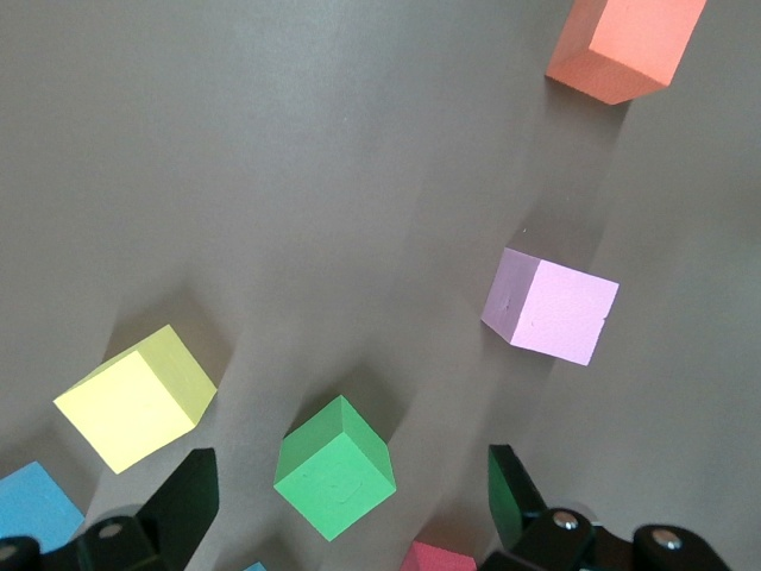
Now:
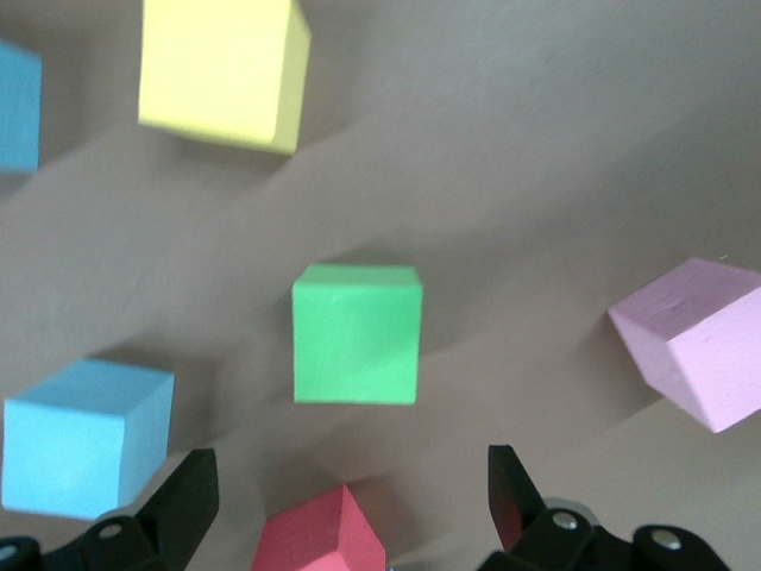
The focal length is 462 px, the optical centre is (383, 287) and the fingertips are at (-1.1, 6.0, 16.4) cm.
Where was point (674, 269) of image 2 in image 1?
[500, 262]
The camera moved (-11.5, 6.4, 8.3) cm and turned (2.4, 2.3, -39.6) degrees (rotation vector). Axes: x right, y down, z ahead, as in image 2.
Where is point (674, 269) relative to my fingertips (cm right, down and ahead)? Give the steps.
Match in image 1: (500, 262)
Lens distortion: small
Corrected for the turn = (500, 262) rotated by (-2.4, -2.3, 39.6) degrees = (465, 354)
Disparity in x = 465 - 674 = -209 px
Pixels from centre = 465 - 383 = 82 px
Depth = (focal length * move right - pixels from centre * move ahead) / disparity = (462 * (-11.5) - 82 * 8.3) / (-209) = (-5313 - 680.6) / (-209) = -5993.6 / (-209) = 28.7 cm
Right of the camera: about 18.3 cm
Down from the camera: about -1.1 cm
From the fingertips = (right, down, depth) - fingertips = (18.3, -1.1, 28.7) - (-1.1, 6.0, 16.4) = (19.4, -7.1, 12.3) cm
Would closing now pinch that exact spot? no
